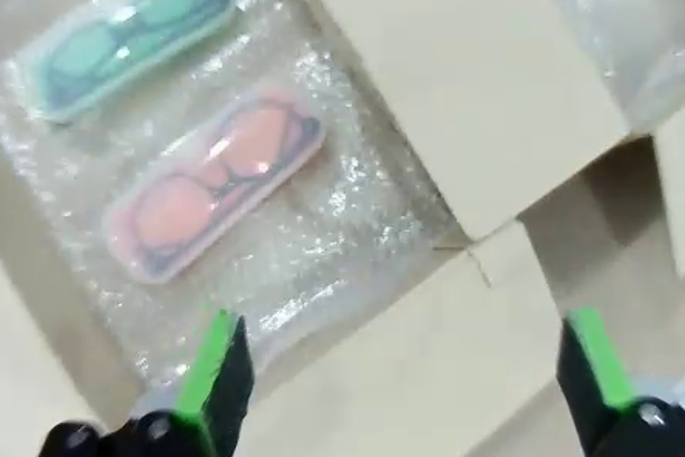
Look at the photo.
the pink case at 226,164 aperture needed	7.0 centimeters.
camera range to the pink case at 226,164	37.8 centimeters.
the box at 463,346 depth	31.5 centimeters.
